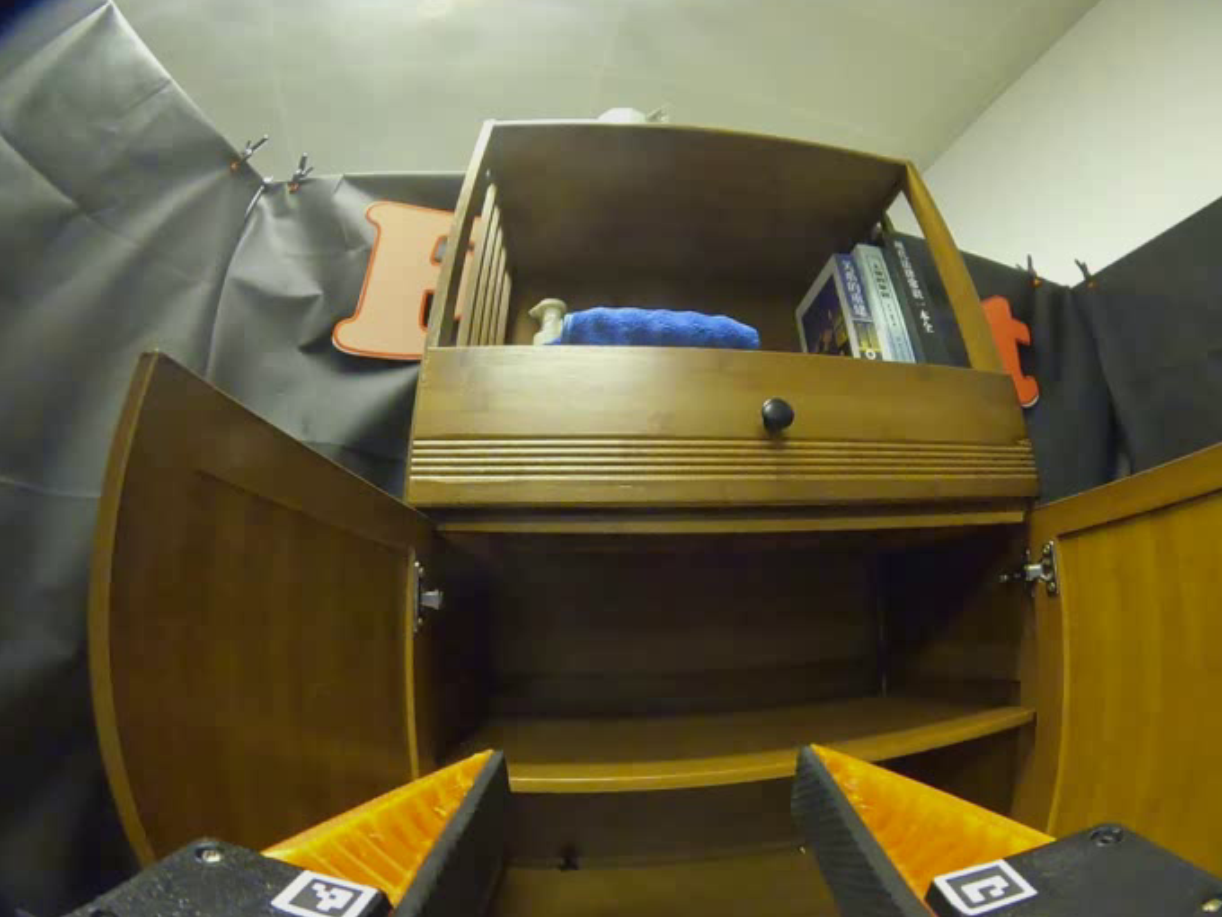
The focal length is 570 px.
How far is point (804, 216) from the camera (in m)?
0.70
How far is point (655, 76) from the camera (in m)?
1.55
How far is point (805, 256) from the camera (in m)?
0.79
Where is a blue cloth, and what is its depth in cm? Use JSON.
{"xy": [602, 326], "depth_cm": 47.3}
